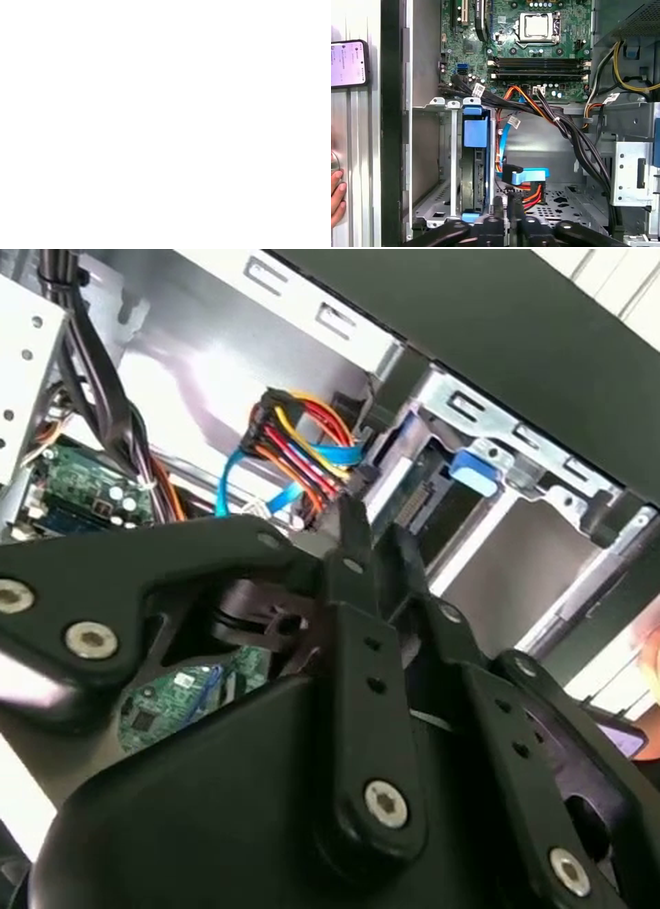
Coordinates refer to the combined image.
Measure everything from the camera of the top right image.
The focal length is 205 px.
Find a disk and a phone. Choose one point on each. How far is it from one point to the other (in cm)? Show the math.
Disk: at (475, 170), depth ≈ 20.5 cm
Phone: at (349, 65), depth ≈ 35.1 cm
Difference across the image ≈ 27.8 cm
Depth difference = 35.1 - 20.5 = 14.6 cm
Distance = sqrt(difference across the image^2 + depth difference^2) = sqrt(27.8^2 + 14.6^2) = 31.4 cm
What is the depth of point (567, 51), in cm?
32.9
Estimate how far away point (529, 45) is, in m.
0.33
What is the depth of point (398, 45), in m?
0.18
